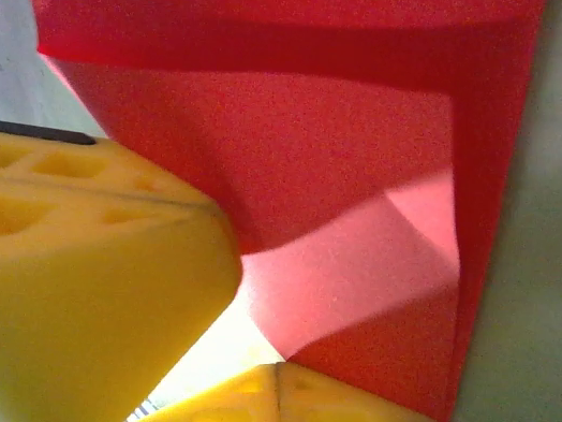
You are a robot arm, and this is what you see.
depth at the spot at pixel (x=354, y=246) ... 6.0 cm
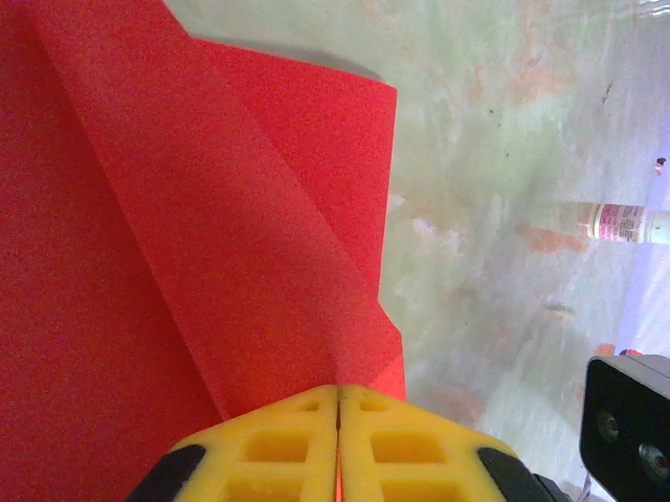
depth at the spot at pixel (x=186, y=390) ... 7.9 cm
